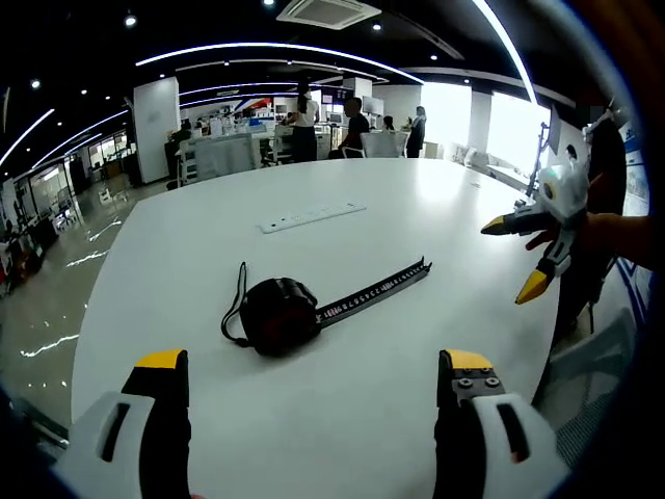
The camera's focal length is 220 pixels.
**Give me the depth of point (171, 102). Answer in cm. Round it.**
311 cm

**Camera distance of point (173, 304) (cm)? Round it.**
29 cm

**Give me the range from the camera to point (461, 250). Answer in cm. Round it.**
44 cm

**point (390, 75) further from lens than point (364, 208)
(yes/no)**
Yes

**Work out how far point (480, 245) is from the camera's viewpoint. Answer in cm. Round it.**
46 cm

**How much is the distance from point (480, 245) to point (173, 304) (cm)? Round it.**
68 cm

